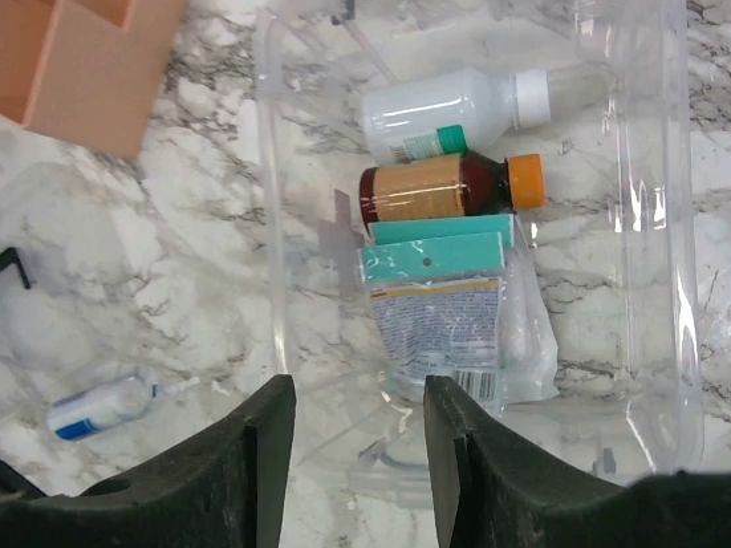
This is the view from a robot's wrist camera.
lateral offset of the orange cap from the gripper fingers (meters)?
That's 0.084 m right.

How far left/right must the TCP travel to sit in line with the teal box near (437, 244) (meters)?
Roughly 0.038 m right.

Am I, at my fingertips, closer than 0.38 m to the white bottle? Yes or no?
Yes.

if the hand moves 0.07 m straight ahead, does it still fall short of the orange cap
Yes or no?
Yes.

How far is the printed packet displaced sideways from the gripper fingers (meters)?
Roughly 0.042 m right for the printed packet.

How far away does the teal box sit from the point where this was shot (meters)?
Approximately 0.282 m.

What's the distance from my viewpoint to the printed packet (meters)?
Roughly 0.278 m.

